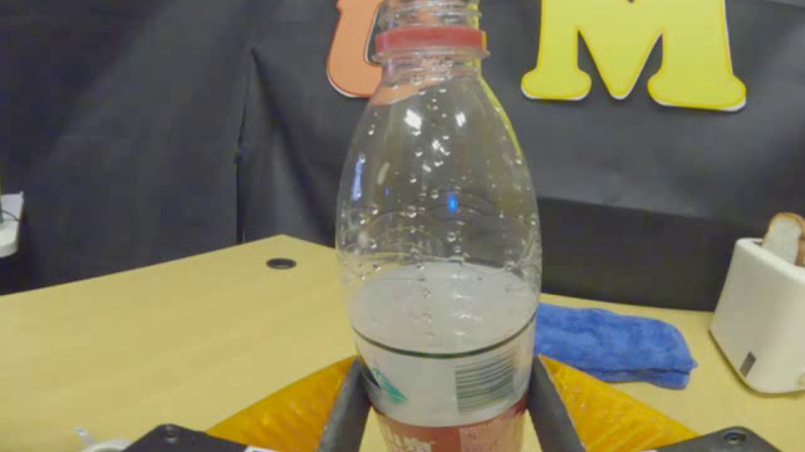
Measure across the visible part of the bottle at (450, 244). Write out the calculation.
Physical span: about 5.8 cm
Opposite edges: (337, 244), (539, 244)
Span in the image = 539 - 337 = 202 px
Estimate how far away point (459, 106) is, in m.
0.107
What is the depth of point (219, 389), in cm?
31.6
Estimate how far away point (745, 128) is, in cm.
47.8
